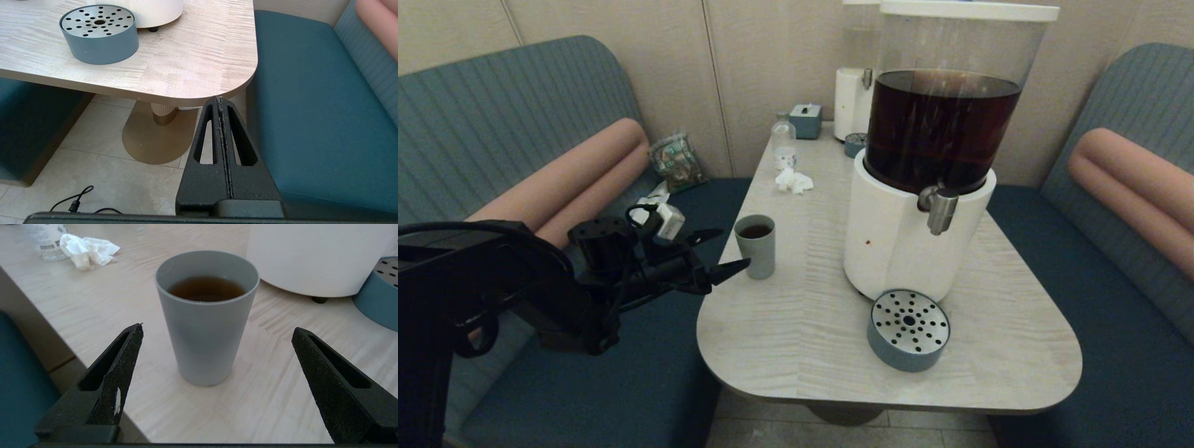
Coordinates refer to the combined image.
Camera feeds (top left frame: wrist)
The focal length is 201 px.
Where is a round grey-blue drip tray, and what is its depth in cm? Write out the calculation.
Position in the image: (99, 33)
Opposite edges: (66, 40), (136, 28)
Apparent size = √((136 − 66)² + (40 − 28)²) = 71 px
Physical size ≈ 11.2 cm
Distance from the camera = focal length × physical size / apparent size = 201 × 11.2 / 71 = 31.7 cm
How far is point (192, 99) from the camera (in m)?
0.32
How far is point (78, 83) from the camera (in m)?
0.32
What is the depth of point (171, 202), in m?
0.86
